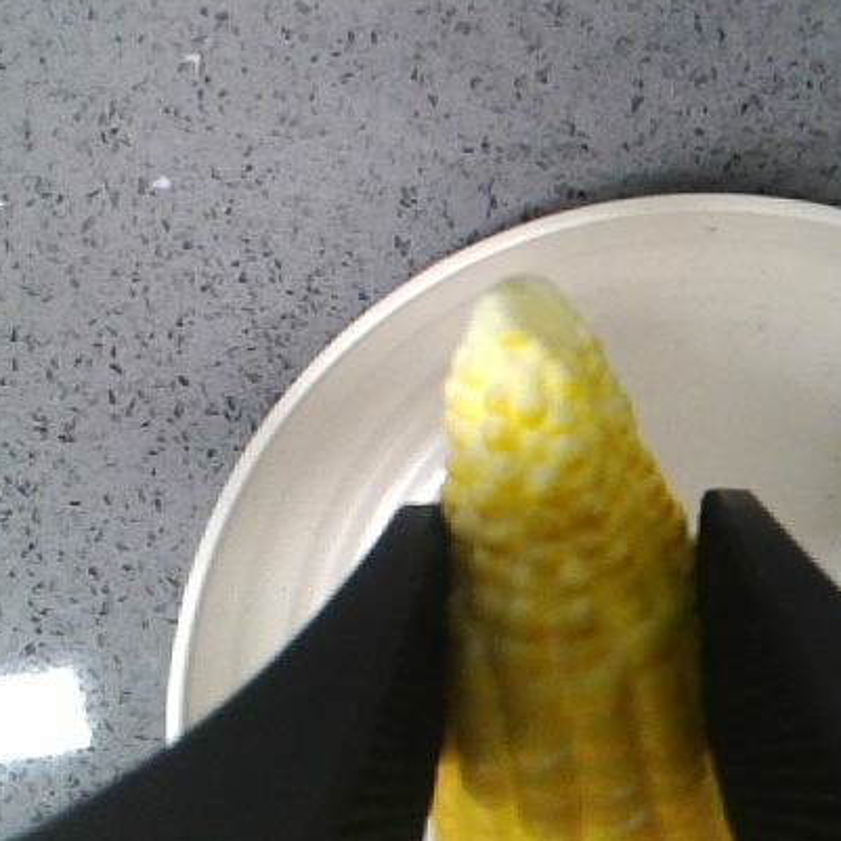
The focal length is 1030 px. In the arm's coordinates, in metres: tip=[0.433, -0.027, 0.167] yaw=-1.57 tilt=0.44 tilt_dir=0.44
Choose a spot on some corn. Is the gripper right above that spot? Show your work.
Corn: at (577, 753)
Where the gripper would land: (569, 564)
Gap right in the picture ≈ 0.005 m
Gap up in the picture ≈ -0.013 m
Picture right, in the arm's axes = (cos(yaw), sin(yaw)) = (cos(-1.57), sin(-1.57)) = (0.001, -1.000)
Picture up, in the arm's axes = (-sin(yaw), cos(yaw)) = (1.000, 0.001)
Move = gap right * picture right + gap up * picture up = 0.005 * (0.001, -1.000) + (-0.013) * (1.000, 0.001) = (-0.013, -0.005) m
Target = tip + move = (0.433, -0.027) + (-0.013, -0.005) = (0.420, -0.032) m
Distance to move = sqrt((-0.013)^2 + (-0.005)^2) = 0.014 m
Lined up (within 0.02 m)? 0.014 < 0.02, so yes
